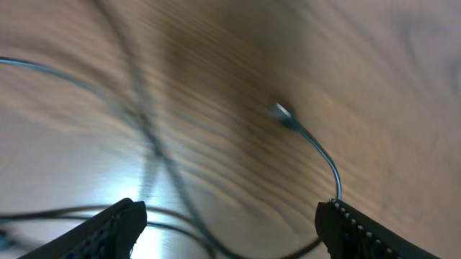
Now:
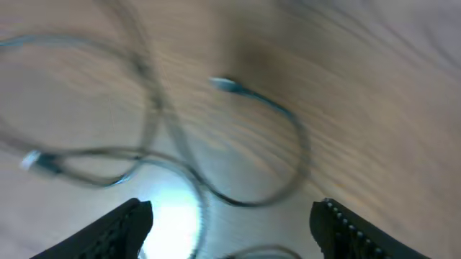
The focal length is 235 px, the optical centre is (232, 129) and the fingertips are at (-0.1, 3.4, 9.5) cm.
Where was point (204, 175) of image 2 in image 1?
[214, 234]
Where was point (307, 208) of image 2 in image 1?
out of view
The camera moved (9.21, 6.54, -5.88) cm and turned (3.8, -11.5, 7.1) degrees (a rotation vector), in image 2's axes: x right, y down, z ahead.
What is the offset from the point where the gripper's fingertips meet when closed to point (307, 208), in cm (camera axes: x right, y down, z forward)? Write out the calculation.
Match in image 1: out of view, so can't triangulate
Depth ≈ 28.0 cm
Right of the camera = (x − centre x) × depth ÷ focal length = (307 − 232) × 28.0 ÷ 235 = 8.9 cm
Down from the camera = (y − centre y) × depth ÷ focal length = (208 − 129) × 28.0 ÷ 235 = 9.4 cm
Offset = (right, down, depth) − fingertips = (8.9, 9.4, 28.0) − (-0.1, 3.4, 9.5) = (9.0, 6.0, 18.5) cm
Would the fingertips close on that exact spot? no
